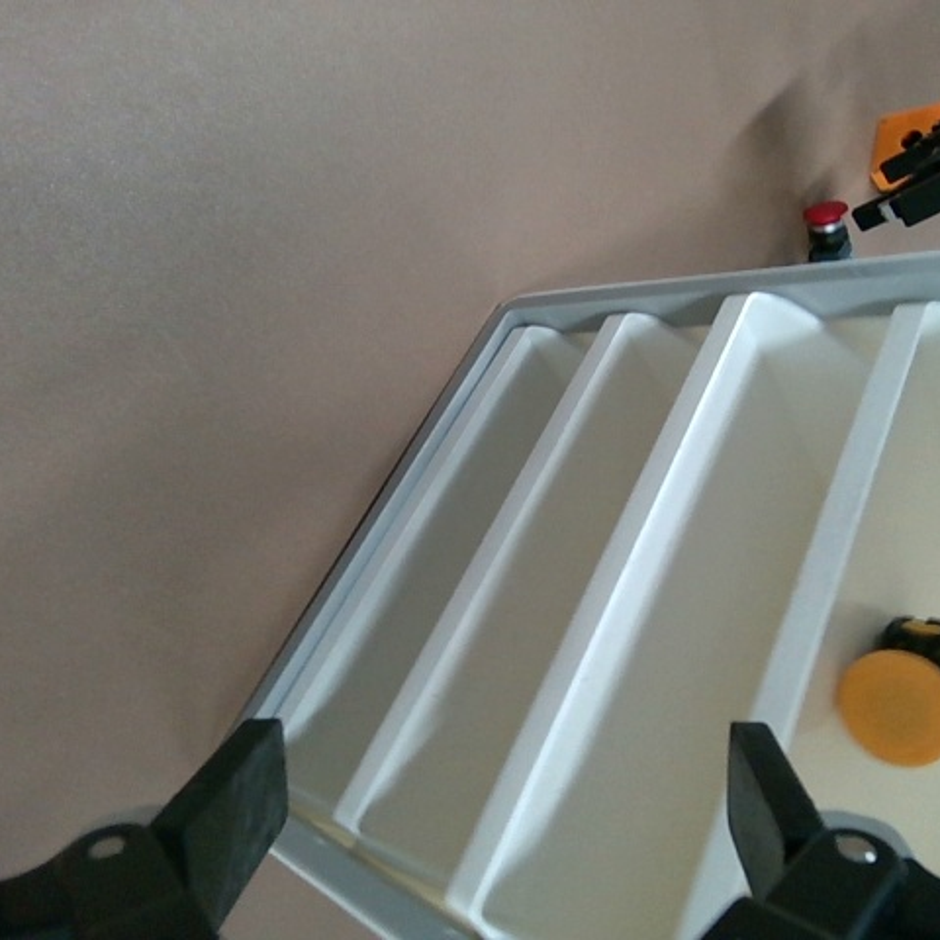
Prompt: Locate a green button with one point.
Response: I can't spot any green button.

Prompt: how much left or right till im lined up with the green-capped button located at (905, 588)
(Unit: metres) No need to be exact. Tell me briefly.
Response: I can't see the green-capped button here.

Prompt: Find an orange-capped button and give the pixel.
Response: (901, 702)

